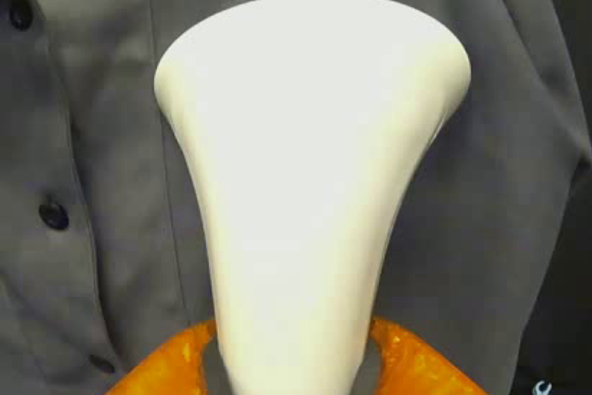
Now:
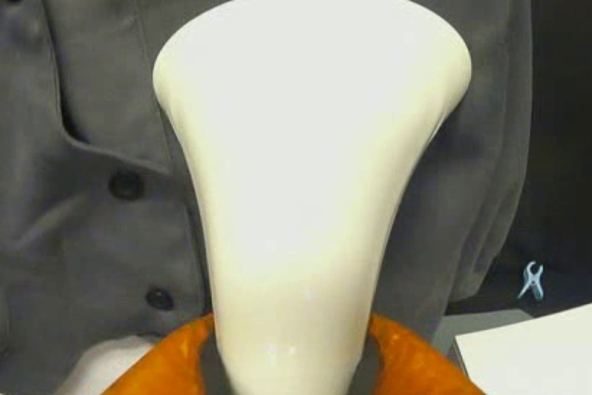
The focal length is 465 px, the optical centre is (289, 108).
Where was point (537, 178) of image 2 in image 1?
[551, 314]
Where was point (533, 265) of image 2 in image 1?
[542, 384]
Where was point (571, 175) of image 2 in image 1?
[584, 310]
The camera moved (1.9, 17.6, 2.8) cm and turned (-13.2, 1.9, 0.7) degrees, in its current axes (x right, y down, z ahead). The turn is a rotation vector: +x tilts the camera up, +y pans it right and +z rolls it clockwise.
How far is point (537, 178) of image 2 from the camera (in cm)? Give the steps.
Same point in image 1: (551, 314)
Lens distortion: too large to triangulate
Depth by eye ≈ 112.4 cm
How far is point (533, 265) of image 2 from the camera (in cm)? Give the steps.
Same point in image 1: (542, 384)
Lens distortion: too large to triangulate
Depth by eye ≈ 123.2 cm
